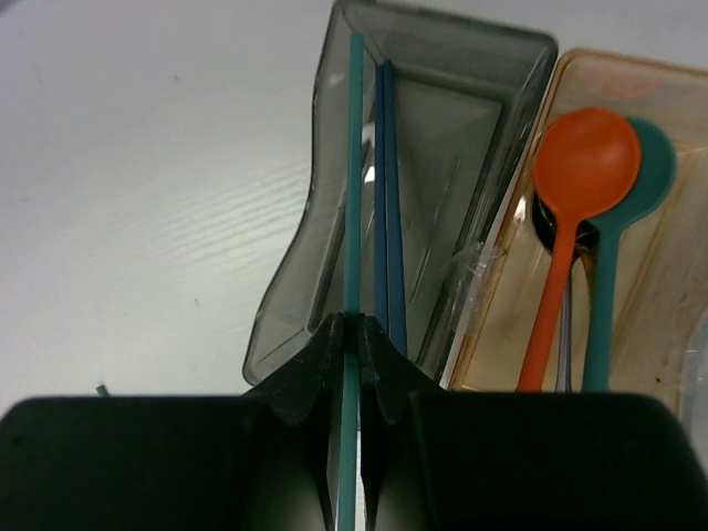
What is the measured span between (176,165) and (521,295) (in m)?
0.204

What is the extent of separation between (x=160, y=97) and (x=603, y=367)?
10.27 inches

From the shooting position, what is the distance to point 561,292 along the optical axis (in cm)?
17.0

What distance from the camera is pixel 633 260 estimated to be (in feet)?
0.649

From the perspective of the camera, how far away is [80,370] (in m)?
0.297

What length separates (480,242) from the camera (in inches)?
6.96

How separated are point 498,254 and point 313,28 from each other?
14.8 cm

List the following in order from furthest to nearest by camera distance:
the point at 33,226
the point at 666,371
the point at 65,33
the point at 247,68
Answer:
the point at 33,226 > the point at 65,33 > the point at 247,68 > the point at 666,371

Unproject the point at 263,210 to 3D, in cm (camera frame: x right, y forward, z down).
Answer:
(-4.8, 24.4, -3.0)

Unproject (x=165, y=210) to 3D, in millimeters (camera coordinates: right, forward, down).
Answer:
(-111, 261, -32)

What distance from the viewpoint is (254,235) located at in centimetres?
24.7

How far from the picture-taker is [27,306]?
0.988 feet

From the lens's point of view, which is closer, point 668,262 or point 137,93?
point 668,262

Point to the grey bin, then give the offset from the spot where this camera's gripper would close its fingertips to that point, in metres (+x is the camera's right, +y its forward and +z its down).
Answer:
[476, 77], offset (0.058, 0.049, -0.106)

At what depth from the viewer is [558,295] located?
0.554 feet

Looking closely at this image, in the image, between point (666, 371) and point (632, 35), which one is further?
point (632, 35)

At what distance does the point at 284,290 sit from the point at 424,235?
7.7 cm

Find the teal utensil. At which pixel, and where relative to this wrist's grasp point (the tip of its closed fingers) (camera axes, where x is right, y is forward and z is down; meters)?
(355, 166), offset (0.002, -0.006, -0.053)

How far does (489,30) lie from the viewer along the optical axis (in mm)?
144
